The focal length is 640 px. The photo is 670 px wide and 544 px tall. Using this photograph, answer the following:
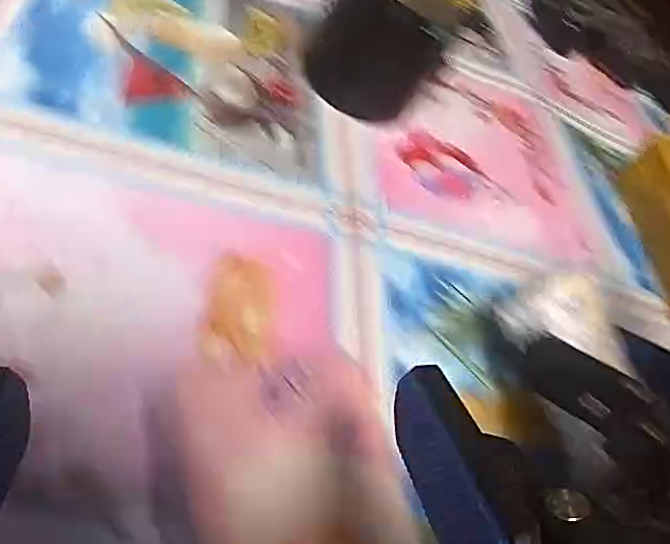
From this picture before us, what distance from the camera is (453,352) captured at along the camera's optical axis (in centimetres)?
22.2

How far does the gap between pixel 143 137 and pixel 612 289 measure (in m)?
0.226

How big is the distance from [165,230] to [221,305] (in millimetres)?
29

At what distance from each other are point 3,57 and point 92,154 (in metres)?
0.054

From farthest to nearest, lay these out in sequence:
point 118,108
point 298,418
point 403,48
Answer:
1. point 403,48
2. point 118,108
3. point 298,418

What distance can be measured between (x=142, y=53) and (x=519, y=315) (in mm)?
173

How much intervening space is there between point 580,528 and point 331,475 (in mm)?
103

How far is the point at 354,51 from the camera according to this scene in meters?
0.249

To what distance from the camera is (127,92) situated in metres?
0.216

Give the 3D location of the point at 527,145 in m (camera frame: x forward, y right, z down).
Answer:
(0.335, 0.106, -0.066)

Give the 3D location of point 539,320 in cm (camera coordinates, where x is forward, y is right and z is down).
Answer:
(22.4, 7.4, 1.8)

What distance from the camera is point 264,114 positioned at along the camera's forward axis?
244 mm

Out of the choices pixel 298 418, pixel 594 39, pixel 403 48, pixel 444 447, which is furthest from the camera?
pixel 594 39

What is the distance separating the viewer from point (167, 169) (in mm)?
205

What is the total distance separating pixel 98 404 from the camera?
5.95 inches

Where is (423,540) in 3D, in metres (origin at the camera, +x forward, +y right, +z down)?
(0.174, 0.028, 0.077)

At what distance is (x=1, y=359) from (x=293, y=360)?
83mm

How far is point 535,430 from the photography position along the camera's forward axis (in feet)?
0.720

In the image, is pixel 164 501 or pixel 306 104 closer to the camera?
pixel 164 501

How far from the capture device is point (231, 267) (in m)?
0.196

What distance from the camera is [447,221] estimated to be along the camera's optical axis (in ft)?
0.852

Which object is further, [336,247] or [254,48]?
[254,48]
